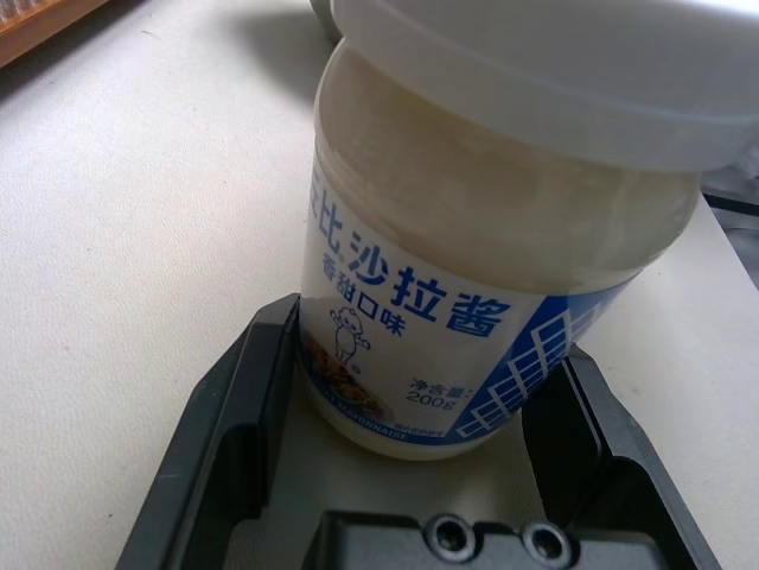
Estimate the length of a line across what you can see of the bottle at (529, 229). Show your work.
Physical size ~ 5.2 cm
Edges: (307, 229), (682, 229)
Size in pixels = 682 - 307 = 375 px
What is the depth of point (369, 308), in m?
0.066
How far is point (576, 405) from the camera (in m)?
0.075
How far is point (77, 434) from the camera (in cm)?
9.0
